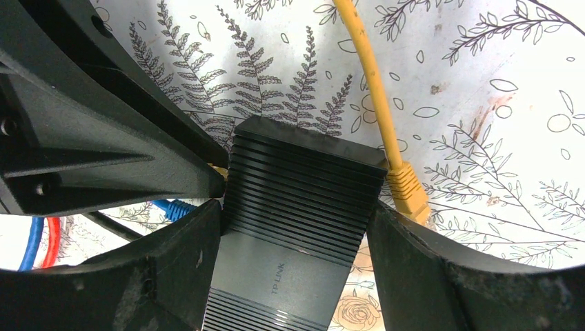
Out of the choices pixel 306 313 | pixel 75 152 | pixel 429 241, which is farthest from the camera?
pixel 306 313

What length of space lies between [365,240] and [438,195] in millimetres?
43

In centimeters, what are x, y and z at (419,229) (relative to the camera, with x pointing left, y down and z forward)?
(-4.2, 2.0, 9.9)

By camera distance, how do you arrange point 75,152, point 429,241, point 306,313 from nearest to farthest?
1. point 429,241
2. point 75,152
3. point 306,313

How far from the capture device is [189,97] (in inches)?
6.01

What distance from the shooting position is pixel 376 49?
5.11 inches

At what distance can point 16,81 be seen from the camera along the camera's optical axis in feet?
0.315

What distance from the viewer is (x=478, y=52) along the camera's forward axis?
0.123 meters

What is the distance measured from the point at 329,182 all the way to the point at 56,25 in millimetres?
117

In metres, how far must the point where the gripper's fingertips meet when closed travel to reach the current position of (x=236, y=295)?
0.056

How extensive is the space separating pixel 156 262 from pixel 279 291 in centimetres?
8.3

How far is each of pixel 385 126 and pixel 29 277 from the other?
12.3cm

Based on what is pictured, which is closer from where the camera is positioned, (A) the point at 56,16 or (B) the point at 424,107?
(A) the point at 56,16

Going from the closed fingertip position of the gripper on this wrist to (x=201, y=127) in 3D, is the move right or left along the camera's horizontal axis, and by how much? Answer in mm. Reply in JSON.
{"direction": "left", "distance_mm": 49}

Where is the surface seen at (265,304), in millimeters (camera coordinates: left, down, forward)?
(15, 69, 152)

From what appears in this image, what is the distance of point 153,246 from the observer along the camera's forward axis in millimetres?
86

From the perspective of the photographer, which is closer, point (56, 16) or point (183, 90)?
point (56, 16)

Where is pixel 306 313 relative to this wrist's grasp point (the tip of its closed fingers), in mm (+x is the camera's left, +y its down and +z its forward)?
(-6, 55, 0)

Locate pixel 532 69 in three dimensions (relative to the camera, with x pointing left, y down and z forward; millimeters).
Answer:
(-98, -41, 121)

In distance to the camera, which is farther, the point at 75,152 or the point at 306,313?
the point at 306,313

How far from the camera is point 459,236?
0.150m

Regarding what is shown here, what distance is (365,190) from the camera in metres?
0.122

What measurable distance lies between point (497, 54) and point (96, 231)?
0.796ft

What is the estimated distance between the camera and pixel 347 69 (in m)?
0.135

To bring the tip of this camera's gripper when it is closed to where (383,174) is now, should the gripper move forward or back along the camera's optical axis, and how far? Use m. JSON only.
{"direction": "back", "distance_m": 0.031}

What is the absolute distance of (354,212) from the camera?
127 millimetres
